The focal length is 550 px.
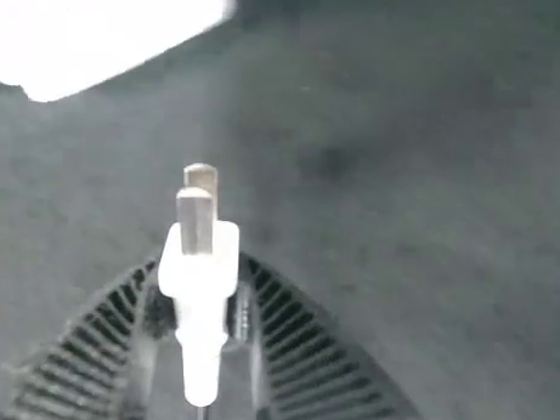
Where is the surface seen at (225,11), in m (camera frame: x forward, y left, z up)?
(0.129, 0.013, 0.047)

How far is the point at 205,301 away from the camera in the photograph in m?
0.12

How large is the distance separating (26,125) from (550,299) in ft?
0.47

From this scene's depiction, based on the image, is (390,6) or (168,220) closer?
(390,6)

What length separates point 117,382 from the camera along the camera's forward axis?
0.09 meters

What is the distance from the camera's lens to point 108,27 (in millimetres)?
132

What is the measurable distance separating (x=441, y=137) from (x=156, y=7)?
74mm

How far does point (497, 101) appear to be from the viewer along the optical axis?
125 mm

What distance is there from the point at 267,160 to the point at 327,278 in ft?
0.12

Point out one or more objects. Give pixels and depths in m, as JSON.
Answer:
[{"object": "plug", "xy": [199, 261], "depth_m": 0.116}, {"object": "desk", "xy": [436, 158], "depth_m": 0.131}, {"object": "white socket", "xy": [102, 6], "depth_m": 0.130}]

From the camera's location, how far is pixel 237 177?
0.468 ft

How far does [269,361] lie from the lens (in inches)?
3.76

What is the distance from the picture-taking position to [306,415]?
86 millimetres

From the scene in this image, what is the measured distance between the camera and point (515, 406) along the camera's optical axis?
0.15 m

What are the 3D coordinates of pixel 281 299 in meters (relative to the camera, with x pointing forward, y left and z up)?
(0.112, 0.000, -0.018)

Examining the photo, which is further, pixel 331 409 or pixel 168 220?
pixel 168 220

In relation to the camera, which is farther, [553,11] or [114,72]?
[114,72]

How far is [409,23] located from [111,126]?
0.08 metres
